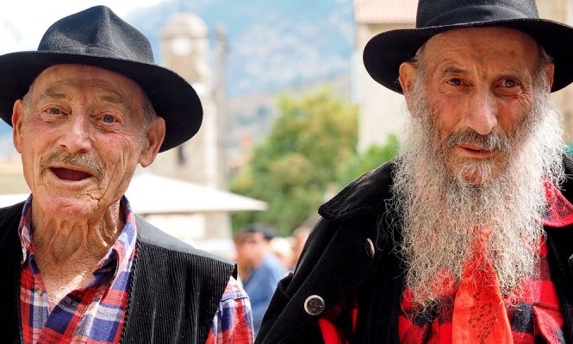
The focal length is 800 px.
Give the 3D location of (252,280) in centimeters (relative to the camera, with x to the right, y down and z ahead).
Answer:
(-35, 111, 816)

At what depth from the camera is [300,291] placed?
9.29ft

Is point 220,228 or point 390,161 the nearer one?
point 390,161

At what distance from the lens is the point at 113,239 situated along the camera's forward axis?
2.98 meters

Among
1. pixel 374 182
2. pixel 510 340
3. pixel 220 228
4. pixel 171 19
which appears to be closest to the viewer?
pixel 510 340

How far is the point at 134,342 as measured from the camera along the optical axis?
2.67 metres

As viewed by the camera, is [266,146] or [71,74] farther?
[266,146]

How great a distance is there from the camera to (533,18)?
262 centimetres

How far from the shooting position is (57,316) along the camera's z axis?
2686mm

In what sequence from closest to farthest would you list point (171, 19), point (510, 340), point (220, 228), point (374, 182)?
1. point (510, 340)
2. point (374, 182)
3. point (220, 228)
4. point (171, 19)

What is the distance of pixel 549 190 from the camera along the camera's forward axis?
2.87 meters

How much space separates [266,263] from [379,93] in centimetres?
2186

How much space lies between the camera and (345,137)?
52.3 meters

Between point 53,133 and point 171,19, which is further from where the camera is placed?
point 171,19

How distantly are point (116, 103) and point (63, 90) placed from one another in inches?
7.4

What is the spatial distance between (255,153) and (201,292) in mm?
49685

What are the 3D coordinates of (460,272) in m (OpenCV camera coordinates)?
(0.60, 0.35, 2.76)

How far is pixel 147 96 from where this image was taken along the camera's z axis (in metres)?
3.03

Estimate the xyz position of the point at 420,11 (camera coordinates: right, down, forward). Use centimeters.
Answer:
(48, -58, 290)

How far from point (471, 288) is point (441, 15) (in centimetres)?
93

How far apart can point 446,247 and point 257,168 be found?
4847 centimetres

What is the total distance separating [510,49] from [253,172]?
4885cm

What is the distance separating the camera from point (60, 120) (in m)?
2.79
